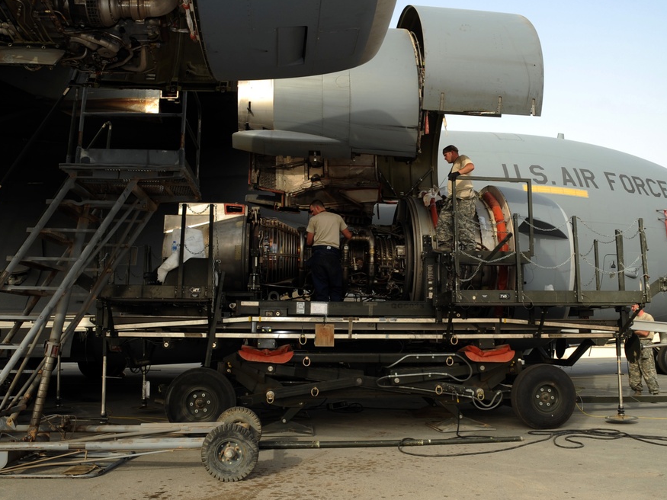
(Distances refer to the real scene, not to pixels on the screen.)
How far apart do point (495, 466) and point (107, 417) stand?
496 cm

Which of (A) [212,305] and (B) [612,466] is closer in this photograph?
(B) [612,466]

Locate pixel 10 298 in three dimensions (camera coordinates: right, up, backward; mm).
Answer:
(-4941, -740, -9715)

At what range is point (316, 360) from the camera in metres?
7.55

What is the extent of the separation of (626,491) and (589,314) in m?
4.02

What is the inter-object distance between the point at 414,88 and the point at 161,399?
16.7 feet

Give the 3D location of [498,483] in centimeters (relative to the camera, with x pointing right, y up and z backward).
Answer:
(140, -197, -527)

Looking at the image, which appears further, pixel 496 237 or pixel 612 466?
pixel 496 237

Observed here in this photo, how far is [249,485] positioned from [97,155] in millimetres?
3985

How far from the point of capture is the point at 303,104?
8090 mm

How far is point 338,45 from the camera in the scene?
4.87m

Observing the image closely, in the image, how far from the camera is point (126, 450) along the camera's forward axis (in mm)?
5648

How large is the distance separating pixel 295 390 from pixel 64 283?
2.82 metres

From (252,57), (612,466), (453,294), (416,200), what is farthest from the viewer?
(416,200)

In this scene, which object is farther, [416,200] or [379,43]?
[416,200]

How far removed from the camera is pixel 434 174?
9710 millimetres

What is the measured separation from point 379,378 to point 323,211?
7.67ft

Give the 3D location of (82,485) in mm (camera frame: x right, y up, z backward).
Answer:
(-2113, -1983, -5341)

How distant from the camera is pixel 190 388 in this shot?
7.31 metres

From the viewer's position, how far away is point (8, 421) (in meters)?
6.17

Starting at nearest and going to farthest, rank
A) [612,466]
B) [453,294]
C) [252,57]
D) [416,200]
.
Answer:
[252,57]
[612,466]
[453,294]
[416,200]

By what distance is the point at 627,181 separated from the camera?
37.7 ft

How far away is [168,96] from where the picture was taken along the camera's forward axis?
7.51 metres
